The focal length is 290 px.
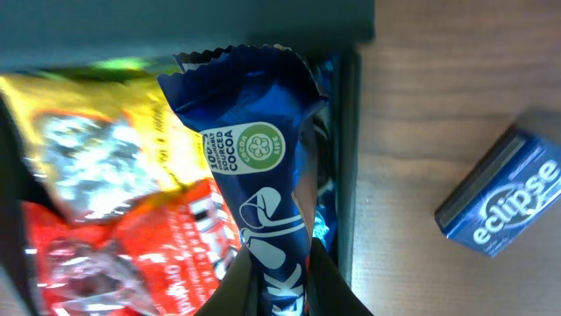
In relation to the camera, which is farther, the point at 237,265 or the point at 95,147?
the point at 95,147

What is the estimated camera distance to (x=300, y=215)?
0.068 m

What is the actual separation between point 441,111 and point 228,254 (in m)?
0.151

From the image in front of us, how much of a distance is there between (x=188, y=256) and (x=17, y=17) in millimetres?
130

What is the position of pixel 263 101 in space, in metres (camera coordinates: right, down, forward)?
(-0.003, -0.011, 0.058)

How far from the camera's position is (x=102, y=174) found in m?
0.152

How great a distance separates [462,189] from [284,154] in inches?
6.80

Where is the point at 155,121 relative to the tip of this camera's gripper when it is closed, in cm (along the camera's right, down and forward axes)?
(-5.9, -5.2, 4.2)

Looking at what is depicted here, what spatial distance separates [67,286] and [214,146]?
172mm

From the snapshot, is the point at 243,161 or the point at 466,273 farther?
the point at 466,273

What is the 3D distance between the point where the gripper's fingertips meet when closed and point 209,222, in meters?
0.069

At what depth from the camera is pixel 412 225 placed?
20.5 cm

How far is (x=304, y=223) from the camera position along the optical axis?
70 millimetres

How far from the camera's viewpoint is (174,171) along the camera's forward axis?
0.148 metres

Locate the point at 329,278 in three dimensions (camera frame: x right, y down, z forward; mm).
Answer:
(12, 28, 65)

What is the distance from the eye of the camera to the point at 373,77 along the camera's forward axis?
0.551ft

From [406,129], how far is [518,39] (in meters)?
0.072

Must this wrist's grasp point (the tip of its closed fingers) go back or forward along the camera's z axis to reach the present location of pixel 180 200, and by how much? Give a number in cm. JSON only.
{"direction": "forward", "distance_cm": 5.9}

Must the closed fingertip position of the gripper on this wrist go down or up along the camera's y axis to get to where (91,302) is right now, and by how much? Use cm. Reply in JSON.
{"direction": "down", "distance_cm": 5.2}

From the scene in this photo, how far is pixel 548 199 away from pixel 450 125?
0.067 meters

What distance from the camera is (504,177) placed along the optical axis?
0.161 metres

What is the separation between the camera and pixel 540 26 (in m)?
0.147

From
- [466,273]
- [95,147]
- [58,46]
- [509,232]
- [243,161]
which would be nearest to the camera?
[243,161]

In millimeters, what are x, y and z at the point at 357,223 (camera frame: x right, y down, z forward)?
(59, 49, 210)

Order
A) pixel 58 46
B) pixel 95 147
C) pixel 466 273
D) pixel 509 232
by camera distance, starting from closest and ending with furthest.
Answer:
pixel 58 46, pixel 95 147, pixel 509 232, pixel 466 273

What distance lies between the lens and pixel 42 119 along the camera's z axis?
0.148 meters

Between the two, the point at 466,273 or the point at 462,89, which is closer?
the point at 462,89
